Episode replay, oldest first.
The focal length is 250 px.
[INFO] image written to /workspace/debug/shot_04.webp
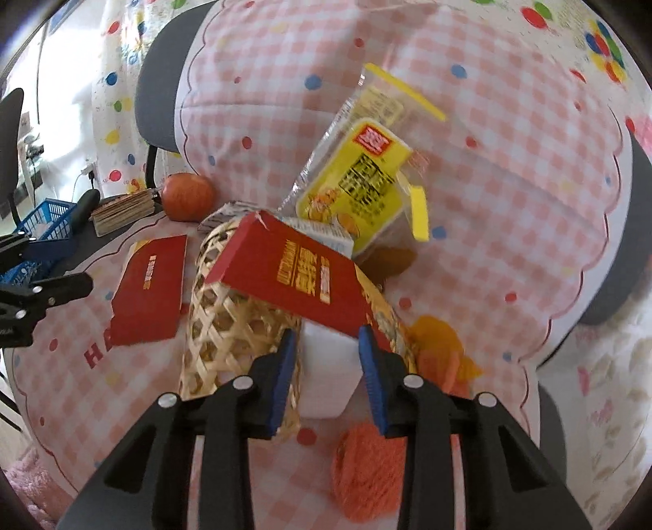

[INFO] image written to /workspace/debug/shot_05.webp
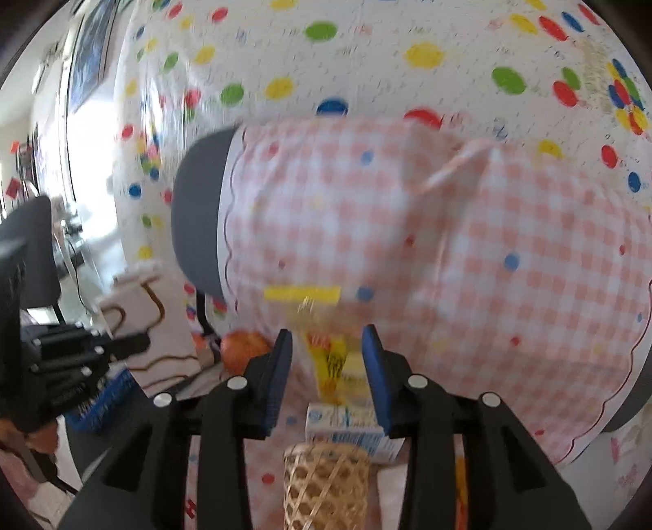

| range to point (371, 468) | 22.9 cm |
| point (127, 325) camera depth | 15.3 cm |
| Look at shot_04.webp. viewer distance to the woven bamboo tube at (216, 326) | 11.8 cm |
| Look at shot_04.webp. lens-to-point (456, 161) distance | 18.3 cm |
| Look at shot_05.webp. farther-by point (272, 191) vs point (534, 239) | 11.1 cm |
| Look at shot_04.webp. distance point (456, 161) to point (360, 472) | 25.0 cm |
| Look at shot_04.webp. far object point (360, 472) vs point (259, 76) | point (259, 76) |
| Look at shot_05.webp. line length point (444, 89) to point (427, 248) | 23.8 cm |
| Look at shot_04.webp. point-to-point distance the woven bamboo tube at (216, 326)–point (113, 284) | 20.1 cm |
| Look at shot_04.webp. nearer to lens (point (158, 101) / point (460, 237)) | point (460, 237) |
